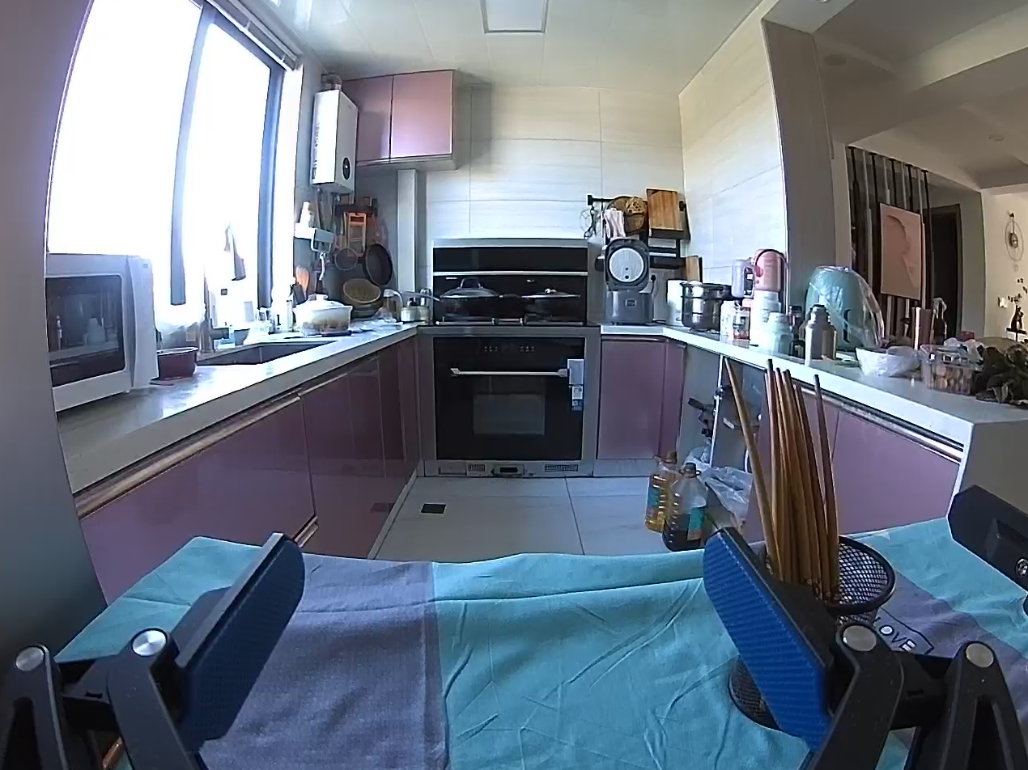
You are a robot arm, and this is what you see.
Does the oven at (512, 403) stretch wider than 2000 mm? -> nope
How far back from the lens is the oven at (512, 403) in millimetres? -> 2365
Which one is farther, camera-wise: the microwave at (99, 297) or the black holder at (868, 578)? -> microwave
